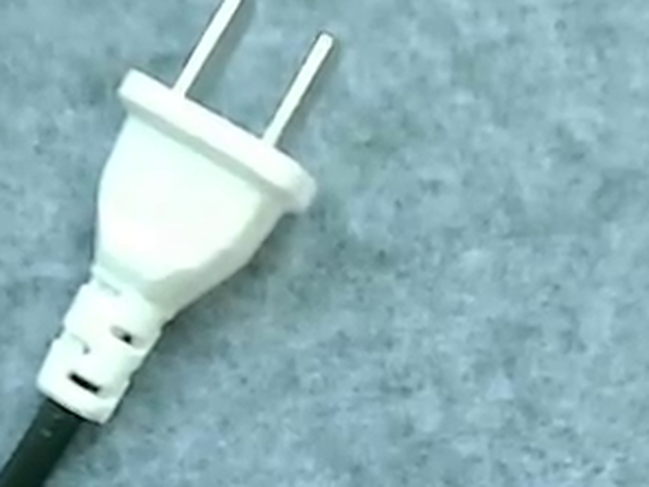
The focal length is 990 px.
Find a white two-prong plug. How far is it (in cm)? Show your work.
Location: (198, 189)
Edges: (99, 186), (265, 234)
Size in the image = sqrt((265 - 99)^2 + (234 - 186)^2) = 173 px
Actual size ≈ 2.0 cm
Distance from the camera = focal length * actual size / size in the image = 990 * 2.0 / 173 = 11.4 cm
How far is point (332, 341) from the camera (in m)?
0.125
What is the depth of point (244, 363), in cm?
12.5
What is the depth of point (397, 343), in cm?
12.6
